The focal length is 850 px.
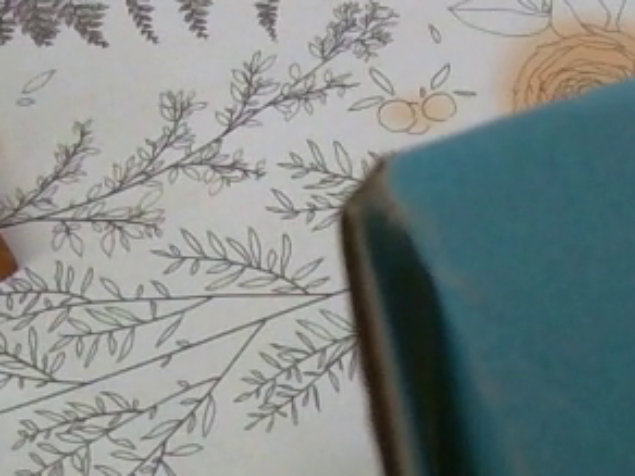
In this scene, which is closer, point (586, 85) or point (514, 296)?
point (514, 296)

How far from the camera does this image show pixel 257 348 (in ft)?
0.635

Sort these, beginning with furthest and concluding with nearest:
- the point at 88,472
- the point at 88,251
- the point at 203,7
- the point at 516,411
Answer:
the point at 203,7
the point at 88,251
the point at 88,472
the point at 516,411

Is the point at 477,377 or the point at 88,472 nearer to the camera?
the point at 477,377

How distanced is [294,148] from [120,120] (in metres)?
0.045

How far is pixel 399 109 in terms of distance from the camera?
21.3cm

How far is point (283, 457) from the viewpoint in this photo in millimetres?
182

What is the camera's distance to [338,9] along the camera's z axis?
0.751 ft

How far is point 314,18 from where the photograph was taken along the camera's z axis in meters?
0.229

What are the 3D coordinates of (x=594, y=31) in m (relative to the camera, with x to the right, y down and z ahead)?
(0.070, -0.053, 0.213)

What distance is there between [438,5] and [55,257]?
0.372ft

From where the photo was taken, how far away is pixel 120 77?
23.1cm

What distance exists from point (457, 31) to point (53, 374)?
128 mm

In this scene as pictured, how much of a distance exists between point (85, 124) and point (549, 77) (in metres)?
0.116

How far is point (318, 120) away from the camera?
216 mm

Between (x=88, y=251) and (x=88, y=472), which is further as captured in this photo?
(x=88, y=251)

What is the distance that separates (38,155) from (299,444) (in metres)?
0.099

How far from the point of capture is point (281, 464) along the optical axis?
18.2 cm

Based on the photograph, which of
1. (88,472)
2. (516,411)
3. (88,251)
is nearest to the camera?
(516,411)

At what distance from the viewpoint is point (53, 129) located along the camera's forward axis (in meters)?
0.228

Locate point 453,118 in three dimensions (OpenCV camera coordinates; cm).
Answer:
(3.4, -2.9, 21.0)

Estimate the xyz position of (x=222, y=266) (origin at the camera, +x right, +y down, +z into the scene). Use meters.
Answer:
(-0.021, 0.007, 0.204)

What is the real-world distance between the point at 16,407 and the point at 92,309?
2.7cm
